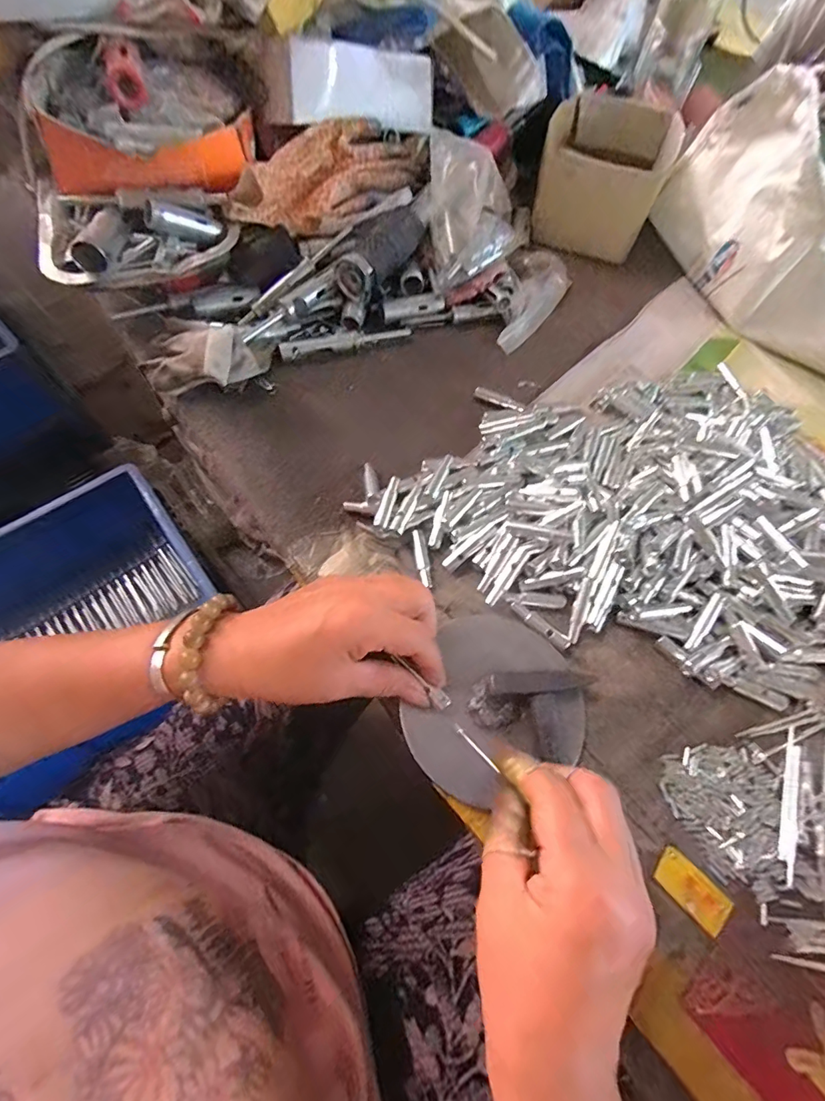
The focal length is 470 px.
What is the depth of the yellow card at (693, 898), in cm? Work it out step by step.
Endpoints: (659, 858), (726, 923)
Physical size ≈ 5.8 cm
Apparent size = √((726 − 659)² + (923 − 858)²) = 93 px
Depth = focal length × physical size / apparent size = 470 × 5.8 / 93 = 29.3 cm
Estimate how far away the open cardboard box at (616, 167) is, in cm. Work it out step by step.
Endpoints: (625, 98), (583, 257)
Physical size ≈ 20.3 cm
Apparent size = √((625 − 583)² + (257 − 98)²) = 164 px
Depth = focal length × physical size / apparent size = 470 × 20.3 / 164 = 58.2 cm
